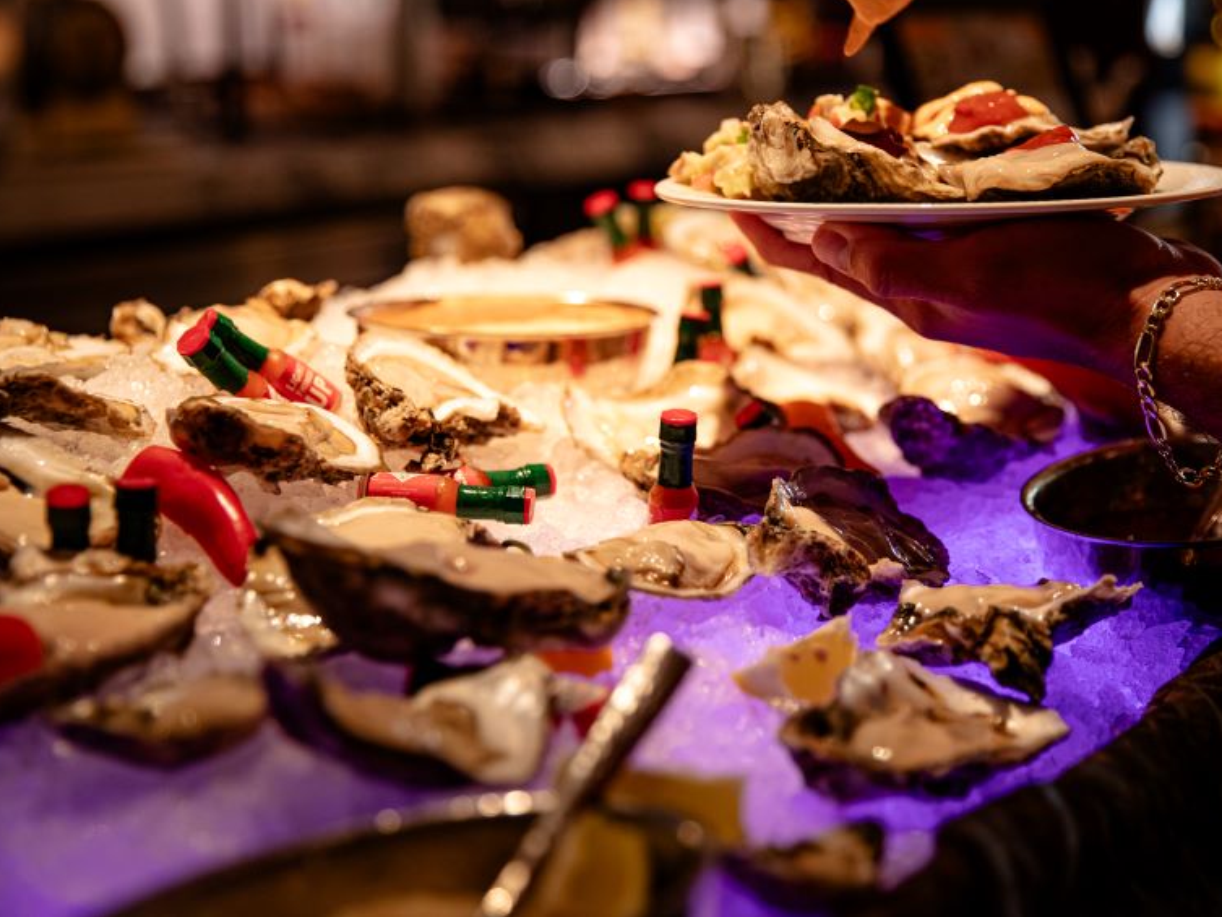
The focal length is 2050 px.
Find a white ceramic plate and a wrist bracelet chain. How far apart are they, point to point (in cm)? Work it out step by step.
White ceramic plate: pixel (958, 213), depth ~ 77.5 cm
Wrist bracelet chain: pixel (1146, 377), depth ~ 77.5 cm
Offset across the image ~ 9.5 cm
Depth offset = 77.5 - 77.5 = 0.0 cm
Distance = sqrt(offset across the image**2 + depth offset**2) = sqrt(9.5**2 + 0.0**2) = 9.5 cm
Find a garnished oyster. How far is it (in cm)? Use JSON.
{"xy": [437, 583], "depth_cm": 65.2}
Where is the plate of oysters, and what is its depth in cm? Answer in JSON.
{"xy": [929, 164], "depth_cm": 84.7}
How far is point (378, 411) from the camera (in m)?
0.84
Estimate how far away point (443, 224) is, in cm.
123.4
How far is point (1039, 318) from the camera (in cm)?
79.9
